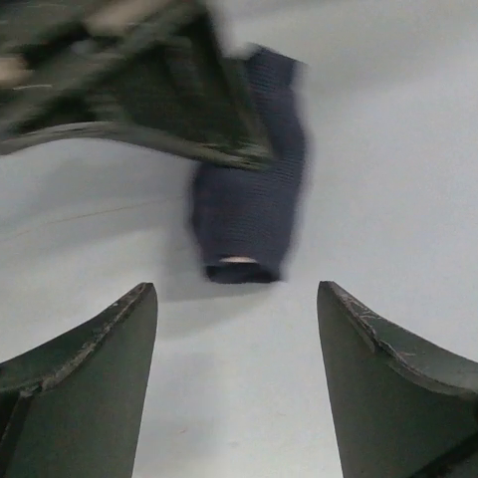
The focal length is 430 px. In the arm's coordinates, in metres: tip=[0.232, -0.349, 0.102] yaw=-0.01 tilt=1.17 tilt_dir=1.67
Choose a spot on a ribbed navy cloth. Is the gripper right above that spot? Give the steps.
Ribbed navy cloth: pixel (245, 201)
Going straight down, the gripper lands at: (277, 318)
Offset right in the picture ~ -0.010 m
Offset up in the picture ~ 0.055 m
Picture right, in the arm's axes = (cos(yaw), sin(yaw)) = (cos(-0.01), sin(-0.01)) = (1.000, -0.010)
Picture up, in the arm's axes = (-sin(yaw), cos(yaw)) = (0.010, 1.000)
Move = offset right * picture right + offset up * picture up = -0.010 * (1.000, -0.010) + 0.055 * (0.010, 1.000) = (-0.009, 0.055) m
Goal = tip + move = (0.232, -0.349) + (-0.009, 0.055) = (0.223, -0.294) m
Length of the move = sqrt((-0.009)**2 + 0.055**2) = 0.056 m
Lined up (within 0.02 m)? 0.056 >= 0.02, so no
